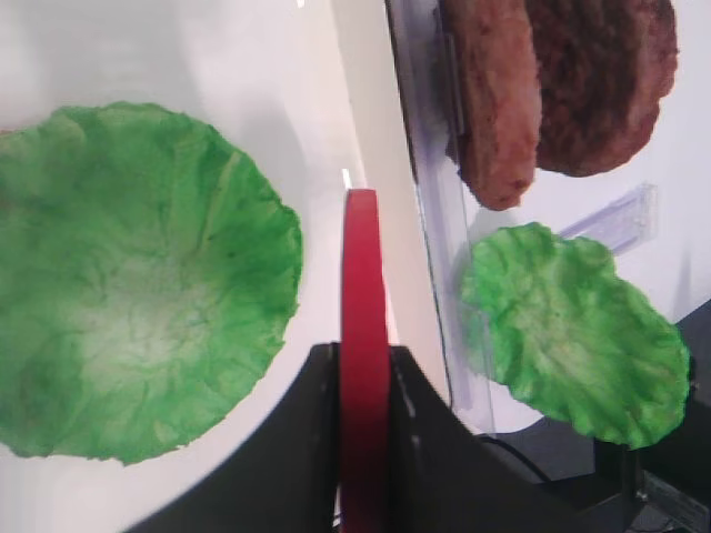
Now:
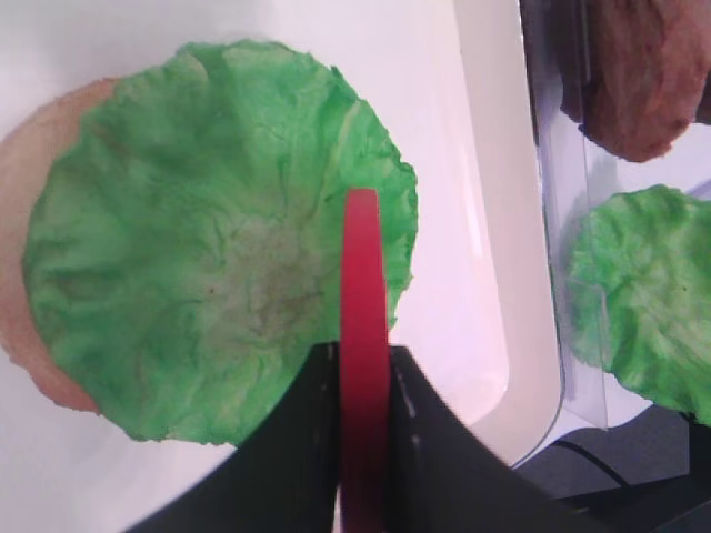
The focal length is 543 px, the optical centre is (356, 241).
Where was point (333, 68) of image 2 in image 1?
[209, 126]
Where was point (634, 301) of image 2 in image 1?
[519, 322]
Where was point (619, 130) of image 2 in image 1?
[478, 183]
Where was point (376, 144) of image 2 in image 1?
[256, 190]
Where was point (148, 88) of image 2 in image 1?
[24, 145]
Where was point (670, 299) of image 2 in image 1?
[547, 322]
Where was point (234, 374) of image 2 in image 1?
[119, 396]
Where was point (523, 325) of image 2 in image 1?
[416, 344]
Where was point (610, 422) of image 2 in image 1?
[508, 428]
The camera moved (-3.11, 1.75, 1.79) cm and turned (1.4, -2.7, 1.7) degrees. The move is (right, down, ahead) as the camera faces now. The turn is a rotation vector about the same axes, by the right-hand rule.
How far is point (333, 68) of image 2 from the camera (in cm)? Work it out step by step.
In image 1: (209, 126)
Lens distortion: small
With the camera's turn undone = (209, 126) rotated by (-1.4, 2.7, -1.7) degrees = (234, 145)
Shift in x = 234 - 333 = -99 px
Pixels from centre = 234 - 356 = -122 px
Depth = (focal length * move right - pixels from centre * move ahead) / shift = (543 * (-3.11) - (-122) * 1.79) / (-99) = (-1688.73 - (-218.38)) / (-99) = -1470.35 / (-99) = 14.9 cm
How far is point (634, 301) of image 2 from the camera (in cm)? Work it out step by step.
In image 1: (519, 322)
Lens distortion: small
With the camera's turn undone = (519, 322) rotated by (-1.4, 2.7, -1.7) degrees = (551, 332)
Shift in x = 551 - 634 = -83 px
Pixels from centre = 551 - 356 = 195 px
Depth = (focal length * move right - pixels from centre * move ahead) / shift = (543 * (-3.11) - 195 * 1.79) / (-83) = (-1688.73 - 349.05) / (-83) = -2037.78 / (-83) = 24.6 cm
